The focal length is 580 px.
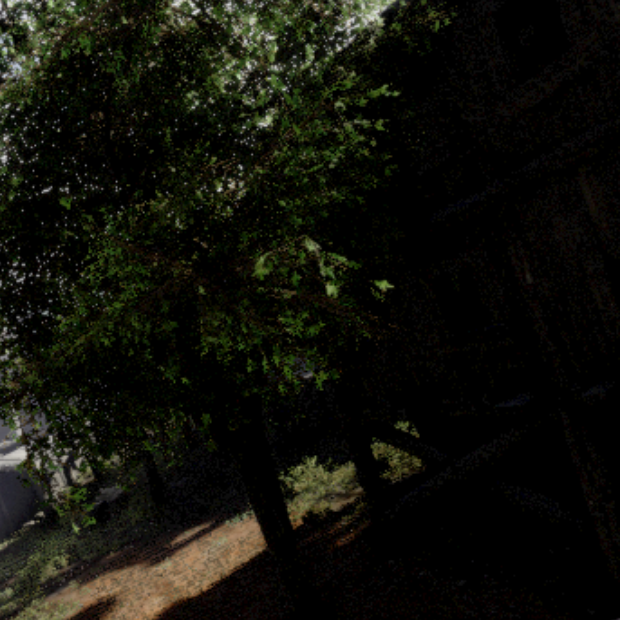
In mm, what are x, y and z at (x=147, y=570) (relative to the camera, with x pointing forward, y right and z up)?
(14630, -4440, -7123)

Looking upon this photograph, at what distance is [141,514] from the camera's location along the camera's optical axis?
62.5 ft

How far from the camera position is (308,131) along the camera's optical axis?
5.24m

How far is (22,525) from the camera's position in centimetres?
2271

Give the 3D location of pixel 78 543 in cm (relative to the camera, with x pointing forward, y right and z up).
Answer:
(1809, -791, -796)

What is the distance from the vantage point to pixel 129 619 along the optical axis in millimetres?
12165

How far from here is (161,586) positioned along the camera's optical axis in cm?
1337

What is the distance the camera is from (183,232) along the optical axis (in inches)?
215

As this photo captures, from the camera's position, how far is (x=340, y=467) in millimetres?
17046

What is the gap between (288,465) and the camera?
18829 millimetres

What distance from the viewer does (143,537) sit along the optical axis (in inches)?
671
